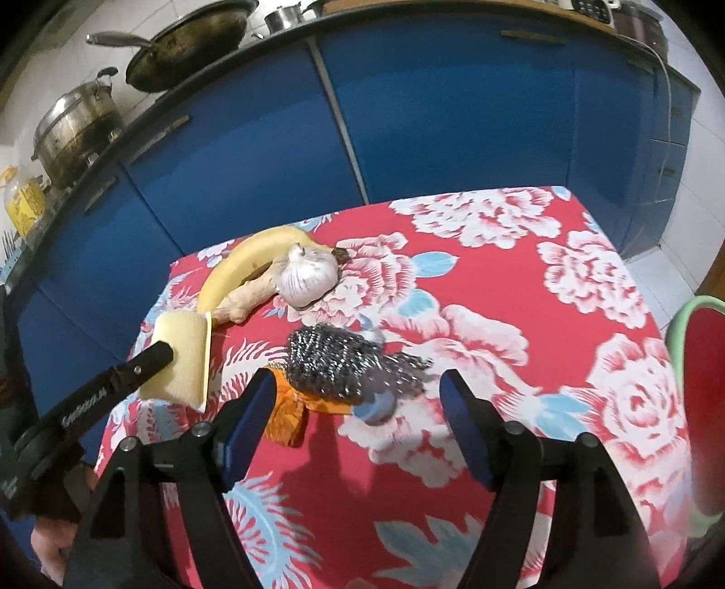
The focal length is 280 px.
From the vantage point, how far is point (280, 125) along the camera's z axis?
0.345 meters

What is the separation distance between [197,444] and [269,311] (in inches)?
7.19

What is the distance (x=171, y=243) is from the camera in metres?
0.454

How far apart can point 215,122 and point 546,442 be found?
1.614ft

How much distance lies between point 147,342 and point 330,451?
0.283 meters

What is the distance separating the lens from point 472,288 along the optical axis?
0.197 m

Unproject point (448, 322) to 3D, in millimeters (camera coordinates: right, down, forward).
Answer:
(60, 16, 185)

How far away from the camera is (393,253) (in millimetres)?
240

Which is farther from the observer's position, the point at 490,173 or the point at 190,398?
the point at 490,173

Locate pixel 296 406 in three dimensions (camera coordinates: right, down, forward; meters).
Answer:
(-0.040, 0.066, 0.162)

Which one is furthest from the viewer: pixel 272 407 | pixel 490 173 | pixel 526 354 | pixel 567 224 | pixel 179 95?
pixel 490 173

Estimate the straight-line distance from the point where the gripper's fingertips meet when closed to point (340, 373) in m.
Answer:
0.014

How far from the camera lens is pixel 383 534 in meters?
0.109

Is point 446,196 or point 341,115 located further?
point 341,115

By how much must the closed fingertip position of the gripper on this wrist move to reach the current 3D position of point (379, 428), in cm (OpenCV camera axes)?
(1.0, 3.9, 2.3)

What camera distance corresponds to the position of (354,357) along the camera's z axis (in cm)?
14.0

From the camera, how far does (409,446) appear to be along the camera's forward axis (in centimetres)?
14.0

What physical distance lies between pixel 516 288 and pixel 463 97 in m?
0.349

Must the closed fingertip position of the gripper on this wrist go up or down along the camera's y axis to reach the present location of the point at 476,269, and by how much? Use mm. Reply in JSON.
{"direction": "up", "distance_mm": 61}

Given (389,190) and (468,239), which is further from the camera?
(389,190)

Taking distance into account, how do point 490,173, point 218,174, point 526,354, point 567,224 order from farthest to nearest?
point 490,173
point 218,174
point 567,224
point 526,354

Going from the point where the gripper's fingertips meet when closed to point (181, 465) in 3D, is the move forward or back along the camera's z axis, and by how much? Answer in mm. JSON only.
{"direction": "back", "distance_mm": 73}

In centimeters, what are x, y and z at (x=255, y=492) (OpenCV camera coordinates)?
(-6.8, 12.4, 13.9)

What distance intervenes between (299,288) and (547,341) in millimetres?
184

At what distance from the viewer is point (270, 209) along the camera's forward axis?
0.449m

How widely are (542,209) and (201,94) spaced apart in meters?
0.474

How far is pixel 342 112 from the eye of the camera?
13.58 inches
